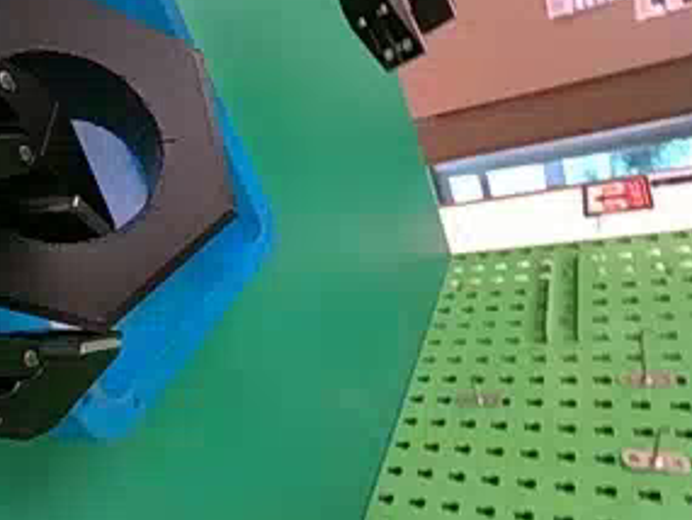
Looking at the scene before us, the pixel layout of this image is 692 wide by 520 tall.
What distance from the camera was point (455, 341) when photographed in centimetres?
103.3

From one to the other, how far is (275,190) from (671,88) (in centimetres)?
212.2

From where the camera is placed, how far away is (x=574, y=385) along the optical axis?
0.85m

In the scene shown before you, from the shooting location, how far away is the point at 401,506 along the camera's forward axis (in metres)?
0.76

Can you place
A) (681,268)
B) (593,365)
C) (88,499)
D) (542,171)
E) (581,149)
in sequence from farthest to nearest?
(542,171) > (581,149) > (681,268) > (593,365) > (88,499)

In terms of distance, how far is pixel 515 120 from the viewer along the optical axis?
94.61 inches

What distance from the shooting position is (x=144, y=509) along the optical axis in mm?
433

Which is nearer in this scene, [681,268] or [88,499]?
[88,499]

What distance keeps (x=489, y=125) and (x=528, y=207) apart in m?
1.00

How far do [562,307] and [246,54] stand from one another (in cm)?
73.6

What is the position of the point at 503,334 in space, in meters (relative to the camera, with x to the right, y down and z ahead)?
(0.301, 0.142, 1.006)

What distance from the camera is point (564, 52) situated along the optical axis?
2.21 meters

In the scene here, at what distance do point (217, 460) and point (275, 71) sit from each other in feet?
1.56

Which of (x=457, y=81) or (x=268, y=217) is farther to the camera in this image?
(x=457, y=81)

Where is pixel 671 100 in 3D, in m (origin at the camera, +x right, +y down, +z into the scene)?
(1.316, -0.643, 2.157)

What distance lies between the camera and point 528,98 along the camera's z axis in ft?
7.69

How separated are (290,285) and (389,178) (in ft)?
1.33

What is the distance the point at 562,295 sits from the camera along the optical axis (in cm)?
103.9

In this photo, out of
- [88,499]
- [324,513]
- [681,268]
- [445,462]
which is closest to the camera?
[88,499]

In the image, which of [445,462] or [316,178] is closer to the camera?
[316,178]

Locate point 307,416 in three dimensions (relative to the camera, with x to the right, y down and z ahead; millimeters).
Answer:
(-50, 202, 668)

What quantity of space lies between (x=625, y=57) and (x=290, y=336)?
2.12m

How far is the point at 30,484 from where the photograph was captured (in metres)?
0.35
